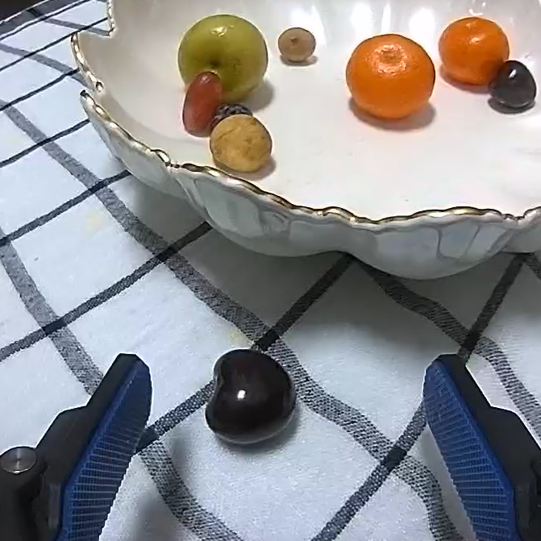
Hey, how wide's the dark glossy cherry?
23mm

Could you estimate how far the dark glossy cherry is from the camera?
132mm

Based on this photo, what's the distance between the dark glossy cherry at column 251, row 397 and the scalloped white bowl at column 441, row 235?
67mm

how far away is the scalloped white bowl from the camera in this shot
122mm

